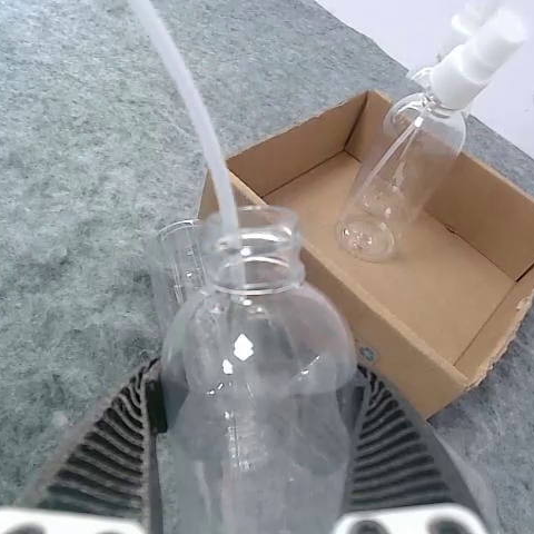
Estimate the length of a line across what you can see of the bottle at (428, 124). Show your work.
Physical span ≈ 14.3 cm
Edges: (353, 254), (488, 21)
Apparent span = sqrt((488 - 353)^2 + (254 - 21)^2) = 269 px
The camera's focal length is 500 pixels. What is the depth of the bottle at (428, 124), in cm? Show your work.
Depth = focal length * physical span / apparent span = 500 * 14.3 / 269 = 26.6 cm
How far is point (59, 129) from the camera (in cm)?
30.6
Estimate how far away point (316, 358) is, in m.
0.115
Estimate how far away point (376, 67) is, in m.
0.475
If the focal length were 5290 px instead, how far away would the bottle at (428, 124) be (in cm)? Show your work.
Depth = focal length * physical span / apparent span = 5290 * 14.3 / 269 = 281.2 cm
